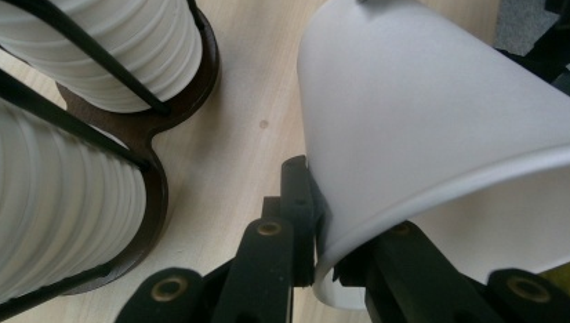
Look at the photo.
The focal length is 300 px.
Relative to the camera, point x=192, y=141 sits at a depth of 203 mm.
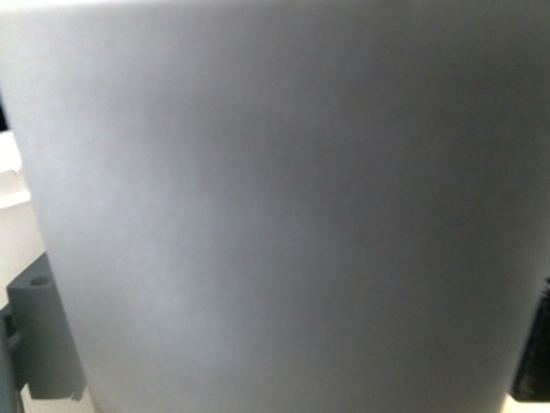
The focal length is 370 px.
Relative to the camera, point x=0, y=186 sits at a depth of 106 mm.
